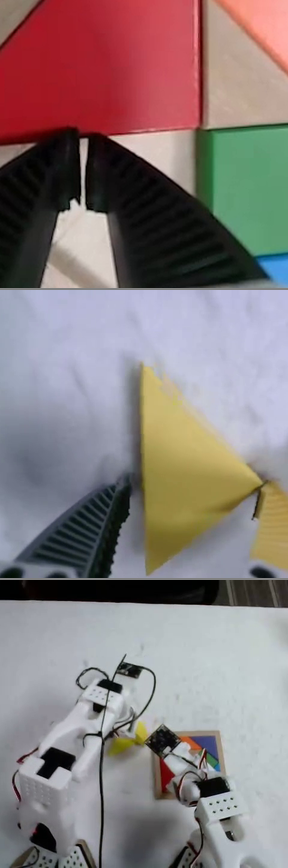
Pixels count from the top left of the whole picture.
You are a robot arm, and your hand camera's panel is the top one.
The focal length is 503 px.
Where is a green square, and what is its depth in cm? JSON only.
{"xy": [266, 188], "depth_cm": 13.0}
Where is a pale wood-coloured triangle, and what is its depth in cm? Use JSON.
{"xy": [238, 81], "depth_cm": 12.5}
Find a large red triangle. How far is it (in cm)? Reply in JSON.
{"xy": [105, 42], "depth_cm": 12.0}
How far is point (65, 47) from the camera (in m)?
0.12
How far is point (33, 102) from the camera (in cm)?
12.0
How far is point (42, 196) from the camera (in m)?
0.10
